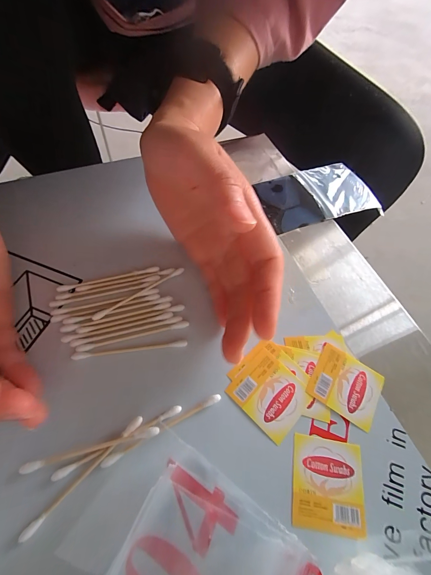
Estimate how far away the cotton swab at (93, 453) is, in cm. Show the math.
Edges: (19, 473), (159, 432)
Physical size: about 7.8 cm
Size in pixels = sqrt((159 - 19)^2 + (473 - 432)^2) = 146 px
Focal length: about 270 px
Depth = focal length * physical size / size in pixels = 270 * 7.8 / 146 = 14.4 cm
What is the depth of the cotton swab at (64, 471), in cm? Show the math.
Edges: (18, 539), (142, 417)
Physical size: about 9.0 cm
Size in pixels = sqrt((142 - 18)^2 + (539 - 417)^2) = 174 px
Depth = focal length * physical size / size in pixels = 270 * 9.0 / 174 = 14.0 cm
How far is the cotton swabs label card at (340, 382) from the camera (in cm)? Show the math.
Edges: (316, 364), (377, 405)
Physical size: about 4.8 cm
Size in pixels = sqrt((377 - 316)^2 + (405 - 364)^2) = 73 px
Depth = focal length * physical size / size in pixels = 270 * 4.8 / 73 = 17.8 cm
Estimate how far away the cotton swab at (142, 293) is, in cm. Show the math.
Edges: (92, 319), (183, 269)
Physical size: about 7.4 cm
Size in pixels = sqrt((183 - 92)^2 + (319 - 269)^2) = 104 px
Depth = focal length * physical size / size in pixels = 270 * 7.4 / 104 = 19.2 cm
